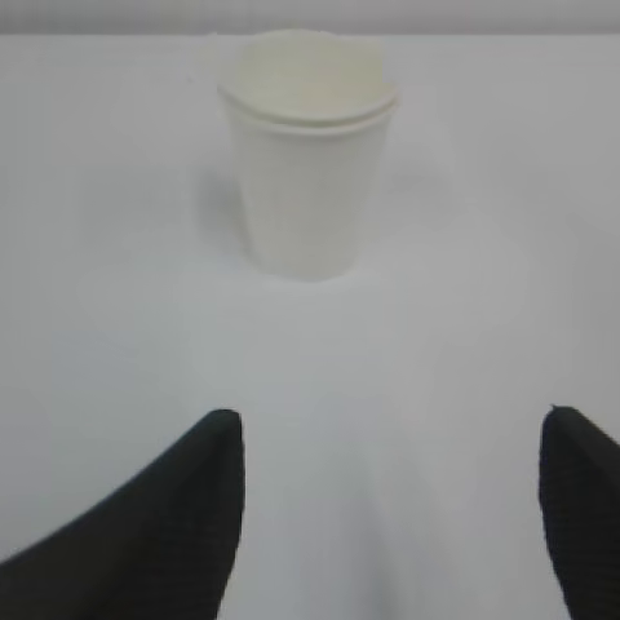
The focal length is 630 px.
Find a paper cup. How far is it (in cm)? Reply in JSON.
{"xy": [309, 155], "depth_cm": 24.0}
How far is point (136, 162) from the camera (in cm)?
34.6
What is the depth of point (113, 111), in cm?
37.9
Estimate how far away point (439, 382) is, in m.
0.26
